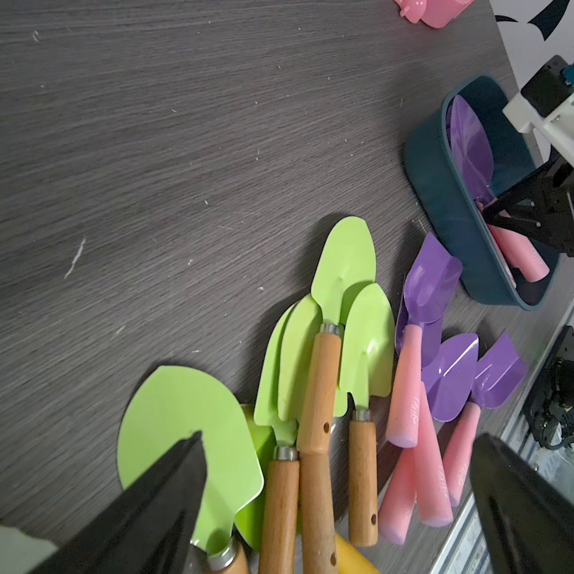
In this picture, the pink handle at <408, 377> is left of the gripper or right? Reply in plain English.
right
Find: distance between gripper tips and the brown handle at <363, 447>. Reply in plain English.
The fingertips are 0.176 m from the brown handle at <363, 447>.
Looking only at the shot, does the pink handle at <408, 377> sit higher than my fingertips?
Yes.
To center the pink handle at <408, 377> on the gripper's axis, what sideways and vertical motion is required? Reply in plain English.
In the tool frame, pointing the fingers straight at the pink handle at <408, 377> calls for a shift of 0.066 m right and 0.109 m down.
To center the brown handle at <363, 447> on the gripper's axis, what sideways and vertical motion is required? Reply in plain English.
To center the brown handle at <363, 447> on the tool axis, the gripper moves 0.025 m right and 0.138 m down.
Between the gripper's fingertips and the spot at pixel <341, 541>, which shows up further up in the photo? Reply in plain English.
In the photo, the gripper's fingertips appear further up.
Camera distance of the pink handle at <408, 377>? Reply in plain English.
The pink handle at <408, 377> sits about 0.275 m away.
